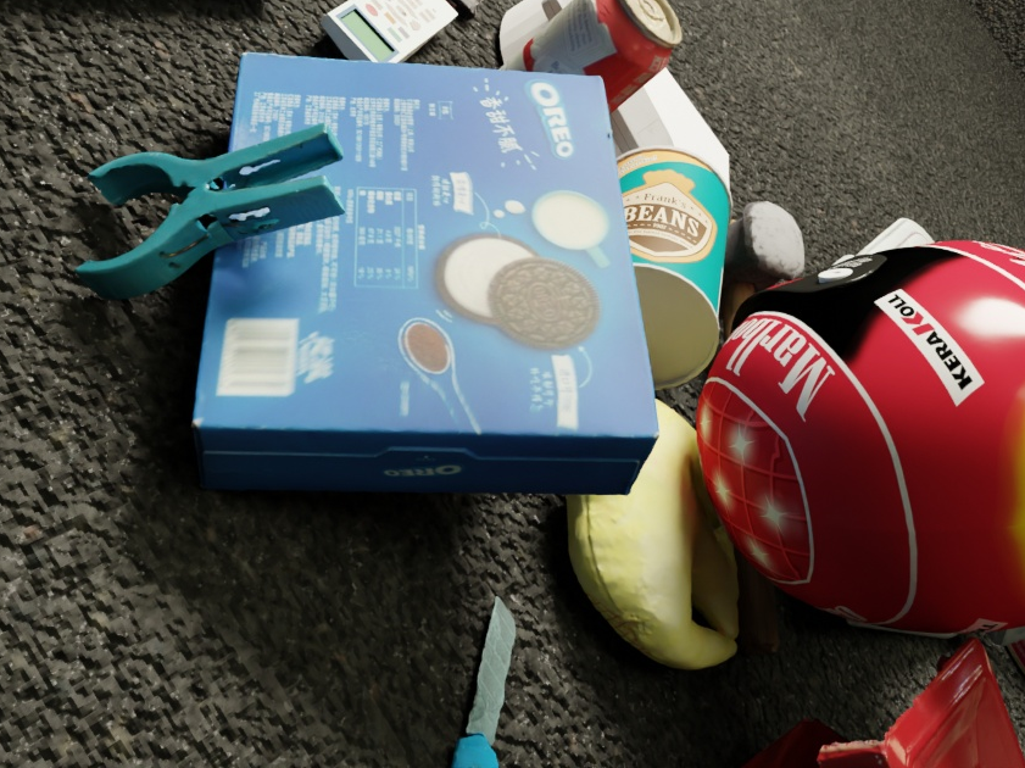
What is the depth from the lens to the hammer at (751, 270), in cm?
76.6
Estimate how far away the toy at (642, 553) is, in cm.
64.2
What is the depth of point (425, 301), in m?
0.518
